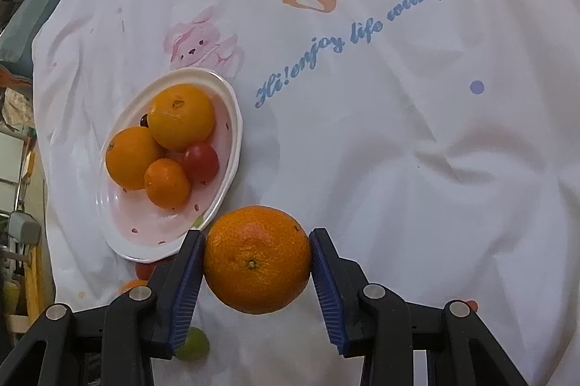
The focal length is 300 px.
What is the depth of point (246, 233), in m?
0.108
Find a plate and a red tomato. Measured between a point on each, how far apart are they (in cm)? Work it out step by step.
Plate: at (142, 231), depth ~ 27.0 cm
Red tomato: at (201, 158), depth ~ 24.1 cm
Offset across the image ~ 9.7 cm
Depth offset = 27.0 - 24.1 = 2.9 cm
Distance = sqrt(offset across the image**2 + depth offset**2) = sqrt(9.7**2 + 2.9**2) = 10.1 cm
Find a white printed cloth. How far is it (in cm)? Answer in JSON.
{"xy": [429, 33], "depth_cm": 18.3}
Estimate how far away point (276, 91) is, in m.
0.241
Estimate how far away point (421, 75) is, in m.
0.182
